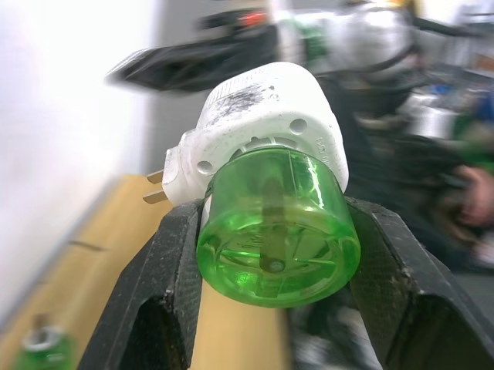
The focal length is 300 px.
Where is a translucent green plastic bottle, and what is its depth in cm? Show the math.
Location: (279, 246)
Edge pixels: (203, 215), (358, 241)
Size in pixels = √((358 − 203)² + (241 − 215)²) = 157 px
True size ≈ 3.9 cm
Depth = focal length × true size ÷ size in pixels = 300 × 3.9 ÷ 157 = 7.5 cm
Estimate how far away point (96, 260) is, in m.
0.389
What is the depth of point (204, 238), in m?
0.074
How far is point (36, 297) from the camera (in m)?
0.327
